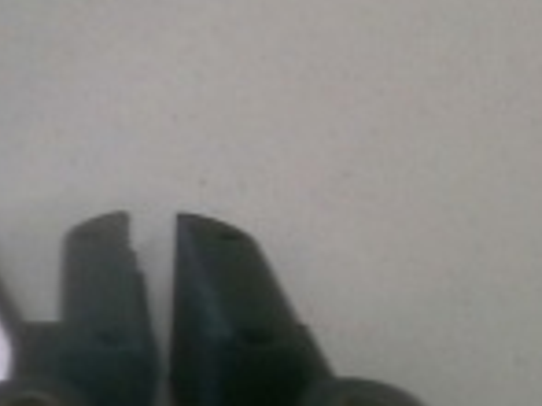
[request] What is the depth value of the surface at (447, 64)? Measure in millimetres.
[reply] 140 mm
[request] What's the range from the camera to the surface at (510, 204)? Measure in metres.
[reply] 0.135 m
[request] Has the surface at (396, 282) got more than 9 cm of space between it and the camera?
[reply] Yep
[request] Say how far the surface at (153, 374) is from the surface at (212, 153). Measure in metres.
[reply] 0.056 m
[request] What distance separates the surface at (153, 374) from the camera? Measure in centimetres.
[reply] 7.5 cm
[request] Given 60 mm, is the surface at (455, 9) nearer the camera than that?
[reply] Nope
